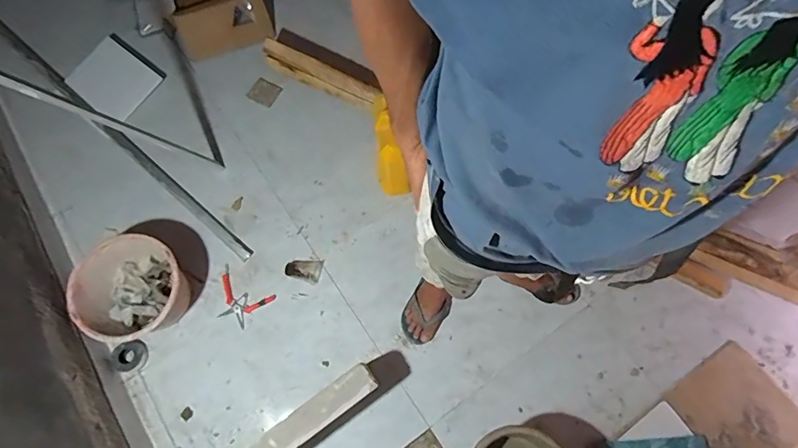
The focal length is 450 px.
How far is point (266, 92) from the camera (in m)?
1.60
